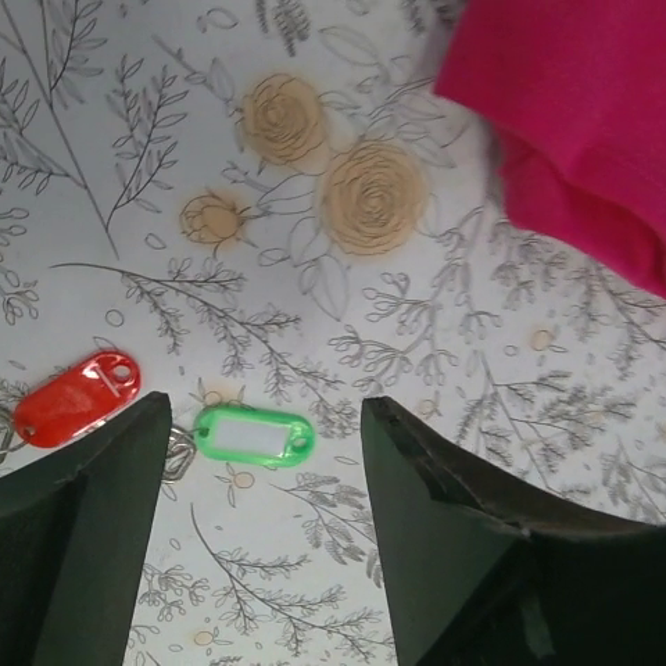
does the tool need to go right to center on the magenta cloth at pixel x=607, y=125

yes

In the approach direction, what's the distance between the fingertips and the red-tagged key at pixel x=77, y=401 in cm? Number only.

2.6

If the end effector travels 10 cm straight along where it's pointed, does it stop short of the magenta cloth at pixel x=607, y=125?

no

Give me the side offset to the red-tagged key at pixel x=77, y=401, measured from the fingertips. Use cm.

left by 6.8

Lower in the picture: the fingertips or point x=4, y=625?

point x=4, y=625

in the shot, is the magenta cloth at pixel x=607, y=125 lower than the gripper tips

no

